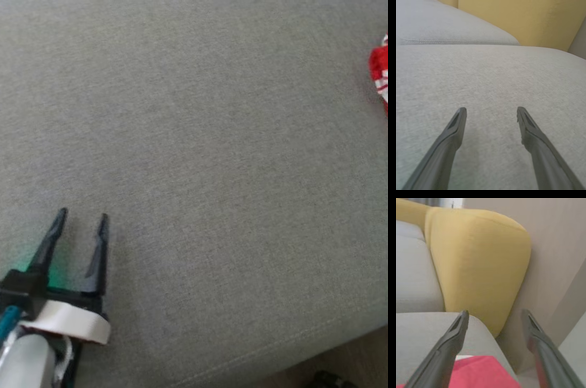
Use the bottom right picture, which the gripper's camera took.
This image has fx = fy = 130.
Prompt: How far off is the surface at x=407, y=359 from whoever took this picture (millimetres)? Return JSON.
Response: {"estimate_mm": 238}

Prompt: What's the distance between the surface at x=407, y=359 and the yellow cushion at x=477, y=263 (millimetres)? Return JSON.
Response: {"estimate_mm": 341}

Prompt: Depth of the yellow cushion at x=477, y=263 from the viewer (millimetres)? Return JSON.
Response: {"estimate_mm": 467}

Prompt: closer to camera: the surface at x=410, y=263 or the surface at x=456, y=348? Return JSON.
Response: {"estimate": "surface at x=456, y=348"}

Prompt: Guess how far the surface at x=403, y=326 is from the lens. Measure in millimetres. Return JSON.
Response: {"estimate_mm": 306}

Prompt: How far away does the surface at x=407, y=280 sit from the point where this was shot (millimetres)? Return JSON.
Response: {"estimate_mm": 537}

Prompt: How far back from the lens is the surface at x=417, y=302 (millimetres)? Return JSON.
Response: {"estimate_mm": 499}

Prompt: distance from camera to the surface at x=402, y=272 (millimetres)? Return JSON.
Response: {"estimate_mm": 574}

